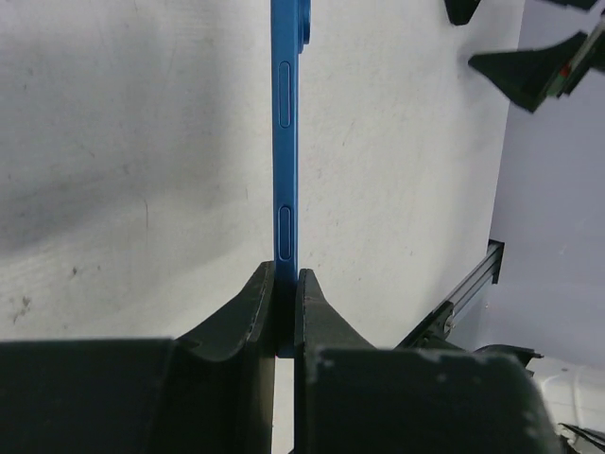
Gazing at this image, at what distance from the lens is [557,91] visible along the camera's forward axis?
34.0 centimetres

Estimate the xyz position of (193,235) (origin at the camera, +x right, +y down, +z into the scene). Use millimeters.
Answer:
(-65, 3, 225)

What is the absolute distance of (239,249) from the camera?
0.254m

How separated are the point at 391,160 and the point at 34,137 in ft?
0.949

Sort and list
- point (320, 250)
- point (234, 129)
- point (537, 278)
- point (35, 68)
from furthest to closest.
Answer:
1. point (537, 278)
2. point (320, 250)
3. point (234, 129)
4. point (35, 68)

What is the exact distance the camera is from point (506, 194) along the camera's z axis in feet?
2.162

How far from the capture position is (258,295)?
10.8 centimetres

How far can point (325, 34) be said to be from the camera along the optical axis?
0.258 m

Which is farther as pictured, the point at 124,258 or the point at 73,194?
the point at 124,258

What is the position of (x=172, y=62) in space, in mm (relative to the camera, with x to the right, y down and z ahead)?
(-66, -86, 190)

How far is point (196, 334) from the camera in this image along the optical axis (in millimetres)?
81

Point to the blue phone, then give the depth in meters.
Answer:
(285, 142), 0.116 meters

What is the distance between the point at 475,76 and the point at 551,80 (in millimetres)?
115

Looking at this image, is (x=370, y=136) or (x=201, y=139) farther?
(x=370, y=136)

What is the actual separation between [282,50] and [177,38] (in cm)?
10.8

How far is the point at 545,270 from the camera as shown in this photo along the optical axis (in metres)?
0.663

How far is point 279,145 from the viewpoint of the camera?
116mm

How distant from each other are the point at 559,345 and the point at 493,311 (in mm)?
124
